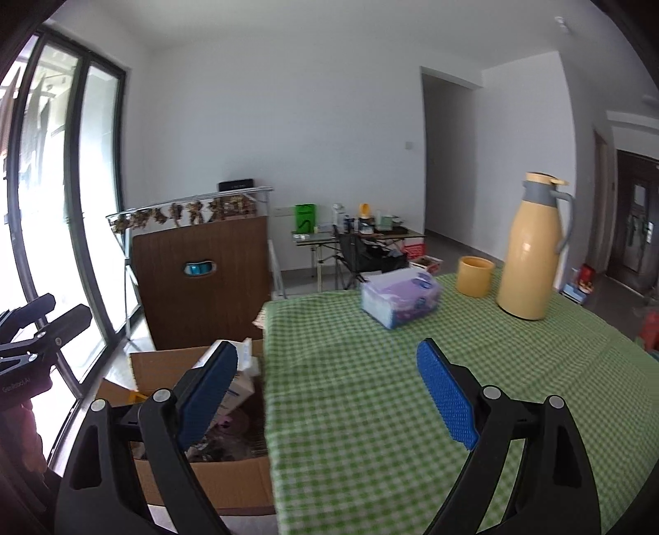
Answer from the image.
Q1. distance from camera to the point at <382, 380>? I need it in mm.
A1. The distance between the lens and the point at <382, 380> is 323 mm.

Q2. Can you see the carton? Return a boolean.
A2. True

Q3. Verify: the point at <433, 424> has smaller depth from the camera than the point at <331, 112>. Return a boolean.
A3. True

